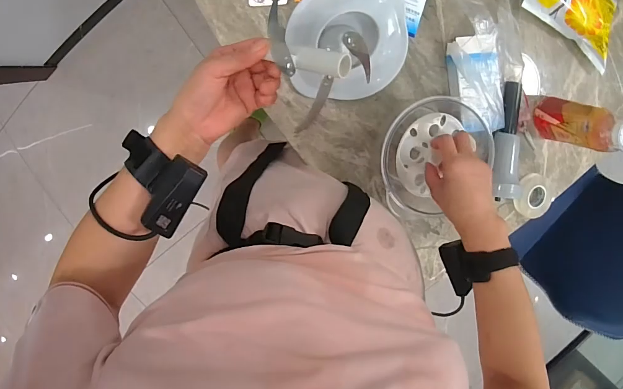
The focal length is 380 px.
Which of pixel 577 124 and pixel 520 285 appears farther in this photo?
pixel 577 124

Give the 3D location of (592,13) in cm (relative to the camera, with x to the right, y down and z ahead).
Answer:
(45.4, -29.7, 44.5)

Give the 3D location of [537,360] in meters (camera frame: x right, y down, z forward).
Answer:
(0.243, 0.187, 0.337)

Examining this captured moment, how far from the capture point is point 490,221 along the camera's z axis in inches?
16.08

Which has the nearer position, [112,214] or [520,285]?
[112,214]

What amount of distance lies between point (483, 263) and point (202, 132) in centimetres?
32.7

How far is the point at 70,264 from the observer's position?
1.012 feet

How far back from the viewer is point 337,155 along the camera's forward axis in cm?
54.1

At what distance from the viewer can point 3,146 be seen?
1.091 meters

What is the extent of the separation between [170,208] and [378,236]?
8.54 inches

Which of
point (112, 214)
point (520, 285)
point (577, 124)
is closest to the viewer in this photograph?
point (112, 214)

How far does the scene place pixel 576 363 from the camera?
175.1 cm

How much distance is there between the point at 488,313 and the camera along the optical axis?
38.6cm

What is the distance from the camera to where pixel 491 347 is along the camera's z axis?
1.211 ft

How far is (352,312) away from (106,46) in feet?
3.920

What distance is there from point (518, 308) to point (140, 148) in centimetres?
42.4

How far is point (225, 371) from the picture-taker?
8.30 inches

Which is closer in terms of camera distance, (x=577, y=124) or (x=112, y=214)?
(x=112, y=214)

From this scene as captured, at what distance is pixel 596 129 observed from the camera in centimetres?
42.5

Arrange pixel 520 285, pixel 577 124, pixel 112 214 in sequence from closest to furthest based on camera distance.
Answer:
pixel 112 214 < pixel 520 285 < pixel 577 124

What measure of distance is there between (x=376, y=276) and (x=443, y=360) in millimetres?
103

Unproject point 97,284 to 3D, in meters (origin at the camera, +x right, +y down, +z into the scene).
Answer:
(-0.204, 0.086, 0.314)

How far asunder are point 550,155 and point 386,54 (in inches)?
14.45
